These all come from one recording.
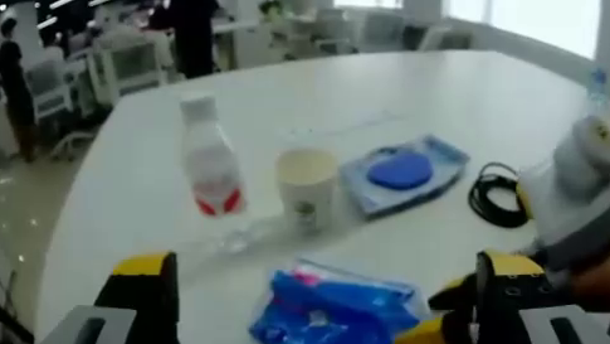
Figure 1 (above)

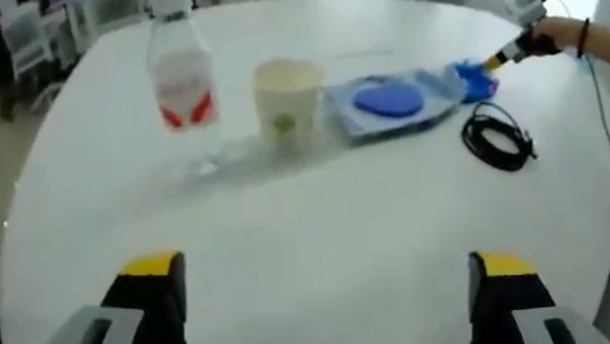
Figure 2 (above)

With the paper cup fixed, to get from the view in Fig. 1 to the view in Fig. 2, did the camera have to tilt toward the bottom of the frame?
Yes
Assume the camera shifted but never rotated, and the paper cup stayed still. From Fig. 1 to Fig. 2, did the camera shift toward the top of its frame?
No
